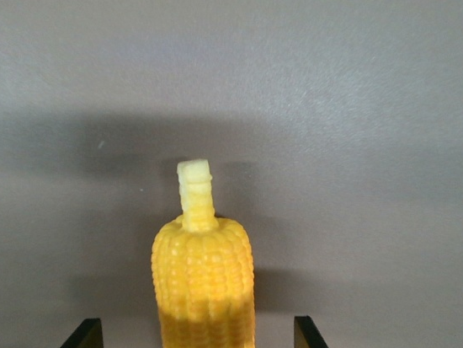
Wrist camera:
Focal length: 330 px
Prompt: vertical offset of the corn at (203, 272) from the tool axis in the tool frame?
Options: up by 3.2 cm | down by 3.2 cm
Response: up by 3.2 cm

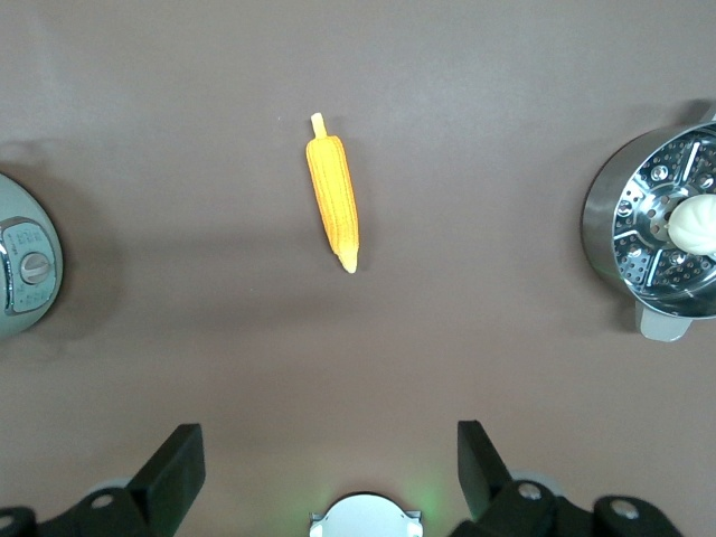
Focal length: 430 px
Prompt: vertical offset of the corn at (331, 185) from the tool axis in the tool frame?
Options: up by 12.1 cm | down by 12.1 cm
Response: up by 12.1 cm

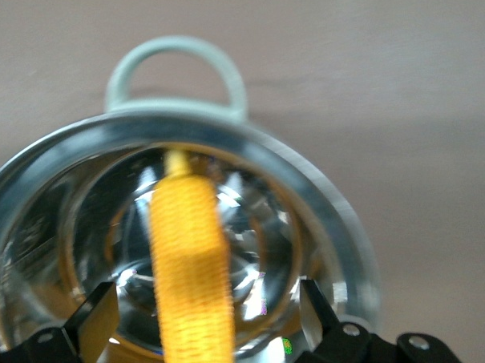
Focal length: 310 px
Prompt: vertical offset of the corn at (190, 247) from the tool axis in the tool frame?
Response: up by 1.4 cm

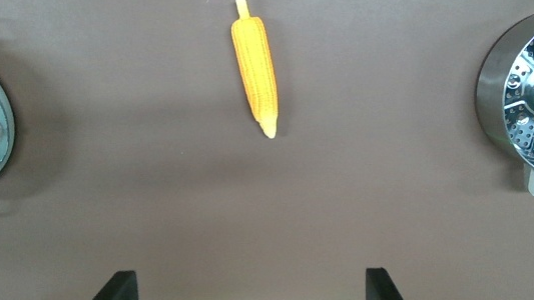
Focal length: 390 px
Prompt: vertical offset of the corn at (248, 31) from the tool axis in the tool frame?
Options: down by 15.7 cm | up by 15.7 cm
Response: up by 15.7 cm

